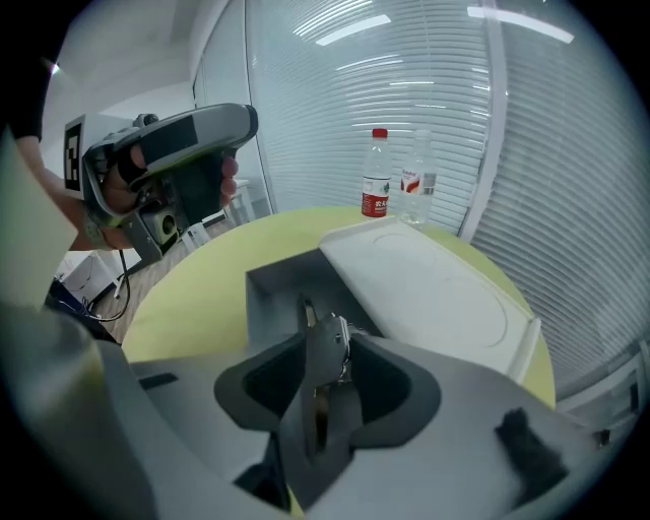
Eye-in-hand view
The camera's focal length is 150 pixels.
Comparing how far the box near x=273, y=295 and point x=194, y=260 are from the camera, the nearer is the box near x=273, y=295.
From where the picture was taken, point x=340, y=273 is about 17.1 cm away.
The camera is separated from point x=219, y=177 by 11.1 cm.
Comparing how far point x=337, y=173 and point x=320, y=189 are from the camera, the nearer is point x=337, y=173.
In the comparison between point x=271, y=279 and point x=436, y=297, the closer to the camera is point x=436, y=297.
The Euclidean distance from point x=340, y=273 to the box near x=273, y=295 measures 12.6 cm.
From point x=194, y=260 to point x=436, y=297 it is 50.9 cm.
